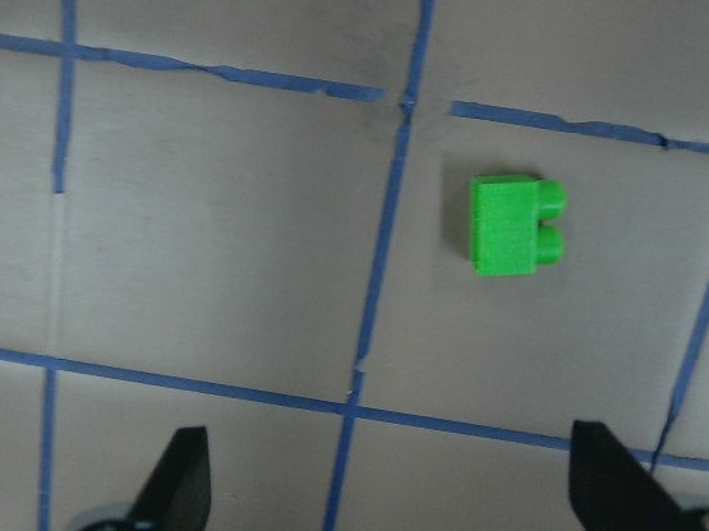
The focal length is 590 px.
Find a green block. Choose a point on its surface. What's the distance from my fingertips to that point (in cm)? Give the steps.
Where the fingertips would meet: pixel (386, 438), depth ≈ 16.0 cm
Green block: pixel (511, 243), depth ≈ 39.2 cm
Forward = object depth − fingertip depth = 39.2 − 16.0 = 23.2 cm
Right of the fingertips ≈ 10.0 cm
Down from the fingertips ≈ -4.5 cm
Total distance = √(forward² + right² + down²) = √(23.2² + 10.0² + (-4.5)²) = 25.7 cm
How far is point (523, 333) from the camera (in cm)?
44.1
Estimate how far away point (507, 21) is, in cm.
38.8
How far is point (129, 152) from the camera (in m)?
0.423
